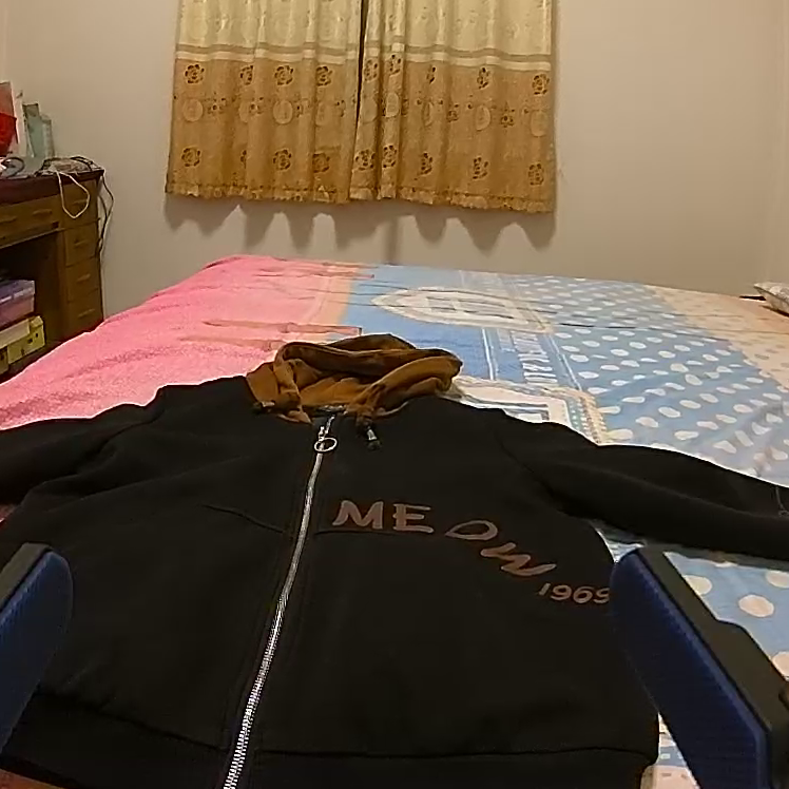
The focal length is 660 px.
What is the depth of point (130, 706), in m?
0.293
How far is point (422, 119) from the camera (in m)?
2.194
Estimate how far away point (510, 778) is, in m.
0.254
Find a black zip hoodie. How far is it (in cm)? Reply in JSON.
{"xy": [340, 624], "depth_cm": 36.9}
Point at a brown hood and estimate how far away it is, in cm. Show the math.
Location: (328, 377)
Edge pixels: (250, 389), (460, 367)
Apparent size = sqrt((460 - 250)^2 + (389 - 367)^2) = 211 px
Physical size ≈ 24.7 cm
Depth = focal length * physical size / apparent size = 660 * 24.7 / 211 = 77.3 cm
